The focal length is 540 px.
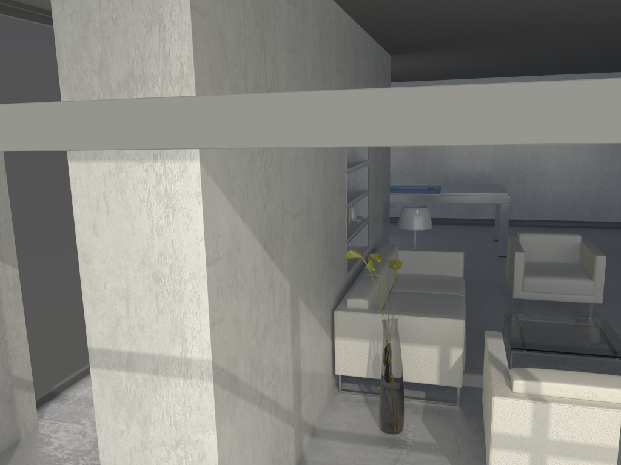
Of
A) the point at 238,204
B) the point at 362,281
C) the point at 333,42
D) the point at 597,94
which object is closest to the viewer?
the point at 597,94

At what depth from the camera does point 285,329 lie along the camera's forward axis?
2.56m

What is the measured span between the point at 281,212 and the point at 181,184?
80 centimetres

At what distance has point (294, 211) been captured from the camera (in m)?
2.64

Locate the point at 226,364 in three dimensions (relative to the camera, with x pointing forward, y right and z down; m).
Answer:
(1.91, -0.30, 0.47)

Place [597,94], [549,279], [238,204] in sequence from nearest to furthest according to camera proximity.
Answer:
[597,94], [238,204], [549,279]

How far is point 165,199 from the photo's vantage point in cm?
173

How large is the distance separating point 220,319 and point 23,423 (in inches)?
80.8

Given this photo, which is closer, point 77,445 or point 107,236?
point 107,236

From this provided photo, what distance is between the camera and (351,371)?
3.47 metres

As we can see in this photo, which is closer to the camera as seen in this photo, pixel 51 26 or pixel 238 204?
pixel 238 204

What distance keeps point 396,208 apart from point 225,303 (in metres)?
8.14

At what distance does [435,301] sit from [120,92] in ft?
10.3

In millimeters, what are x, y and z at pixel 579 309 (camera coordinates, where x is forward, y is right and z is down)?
(5087, 2544, 726)

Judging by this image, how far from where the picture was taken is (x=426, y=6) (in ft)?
11.5

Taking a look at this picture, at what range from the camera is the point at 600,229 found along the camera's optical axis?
8.81 metres

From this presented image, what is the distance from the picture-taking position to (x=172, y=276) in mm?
1772

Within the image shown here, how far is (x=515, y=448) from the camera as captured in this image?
7.59 feet

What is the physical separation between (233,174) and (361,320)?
176 centimetres

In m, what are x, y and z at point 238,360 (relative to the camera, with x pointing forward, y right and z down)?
(2.02, -0.27, 0.48)

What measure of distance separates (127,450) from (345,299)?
1.94m

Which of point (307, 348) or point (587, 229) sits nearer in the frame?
point (307, 348)

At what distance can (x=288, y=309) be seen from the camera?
8.49ft
